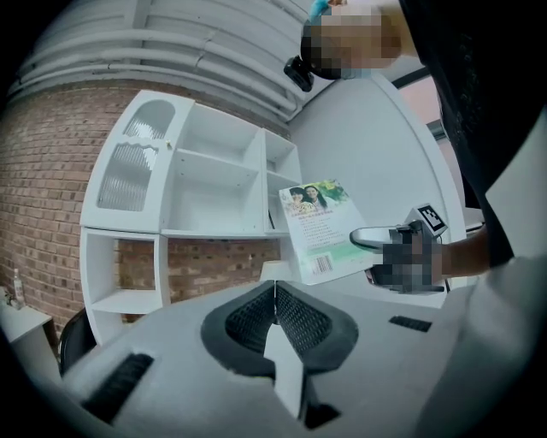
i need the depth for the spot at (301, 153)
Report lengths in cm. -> 127.3 cm
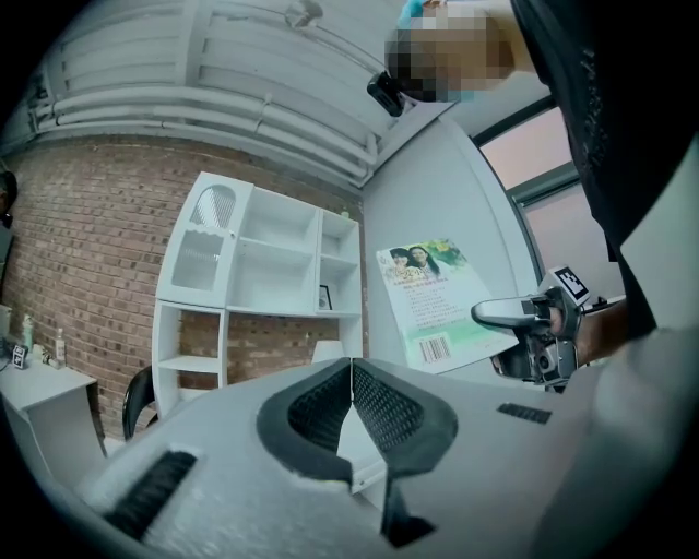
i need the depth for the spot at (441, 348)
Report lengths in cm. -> 16.9 cm
